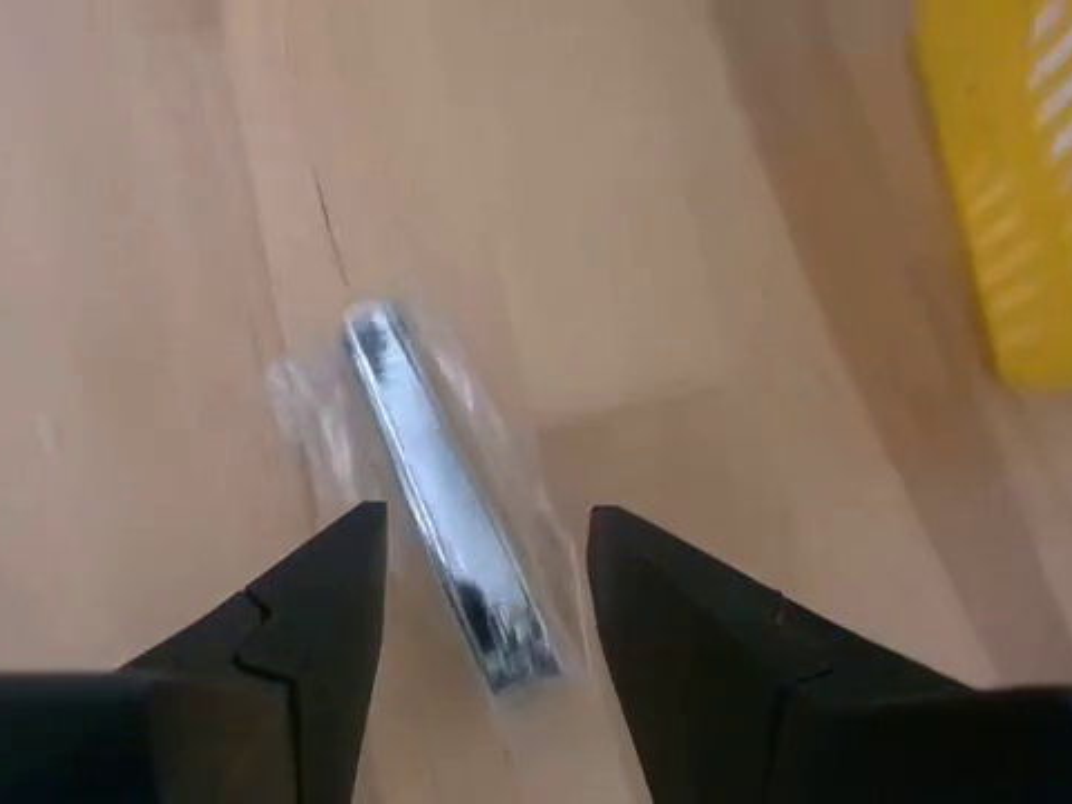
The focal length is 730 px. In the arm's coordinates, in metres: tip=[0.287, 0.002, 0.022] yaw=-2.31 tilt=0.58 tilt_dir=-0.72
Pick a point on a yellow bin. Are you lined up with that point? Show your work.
Yellow bin: at (1037, 65)
Spot straight below the gripper: (490, 539)
Offset right in the picture ~ 0.096 m
Offset up in the picture ~ 0.081 m
Picture right, in the arm's axes = (cos(yaw), sin(yaw)) = (cos(-2.31), sin(-2.31)) = (-0.674, -0.739)
Picture up, in the arm's axes = (-sin(yaw), cos(yaw)) = (0.739, -0.674)
Move = offset right * picture right + offset up * picture up = 0.096 * (-0.674, -0.739) + 0.081 * (0.739, -0.674) = (-0.005, -0.126) m
Goal = tip + move = (0.287, 0.002) + (-0.005, -0.126) = (0.282, -0.124) m
Length of the move = sqrt((-0.005)**2 + (-0.126)**2) = 0.126 m
Lined up (within 0.02 m)? 0.126 >= 0.02, so no
